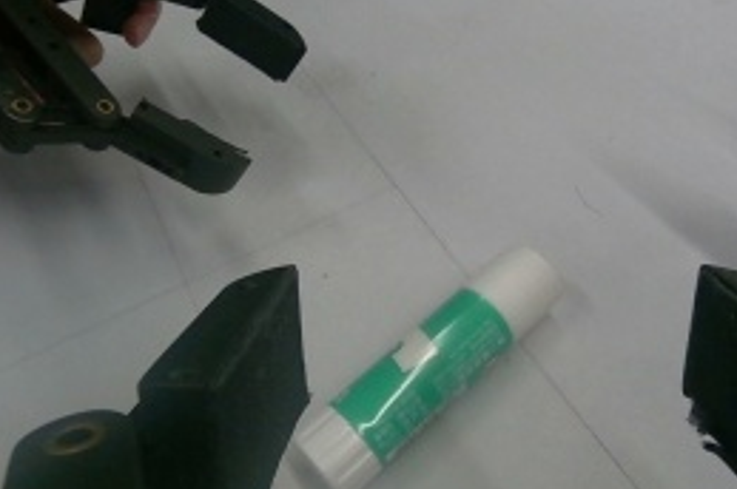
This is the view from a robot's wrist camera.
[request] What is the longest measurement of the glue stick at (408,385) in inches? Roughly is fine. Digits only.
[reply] 4
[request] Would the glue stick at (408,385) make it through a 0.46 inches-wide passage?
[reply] No.
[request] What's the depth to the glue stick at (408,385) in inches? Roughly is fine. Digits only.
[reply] 7
